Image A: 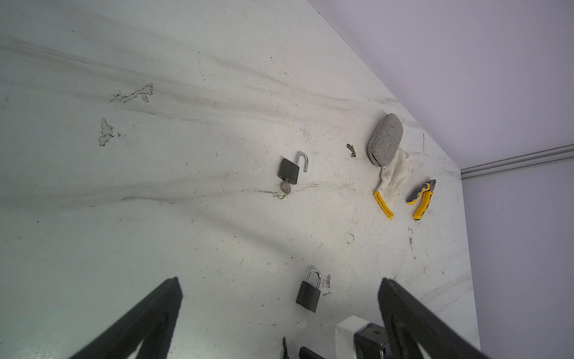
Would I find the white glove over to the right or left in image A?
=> Right
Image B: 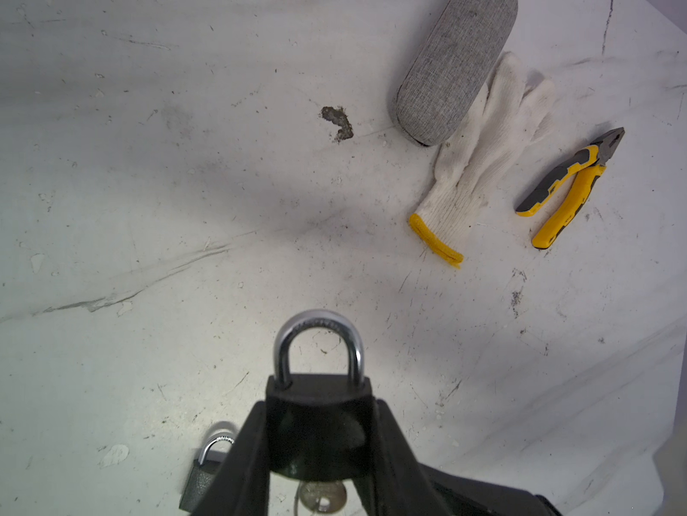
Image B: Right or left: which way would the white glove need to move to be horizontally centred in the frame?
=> Left
